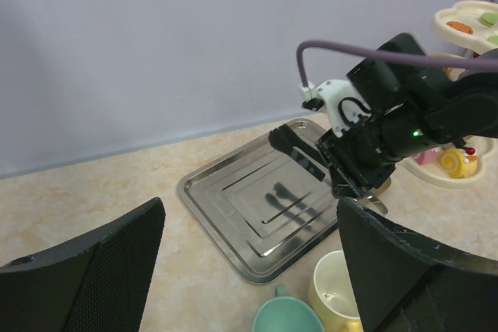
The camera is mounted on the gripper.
Query: Tell me how far the end effector's fingertips are from the teal cup. Tell me briefly.
Result: The teal cup is located 28.6 centimetres from the end effector's fingertips.
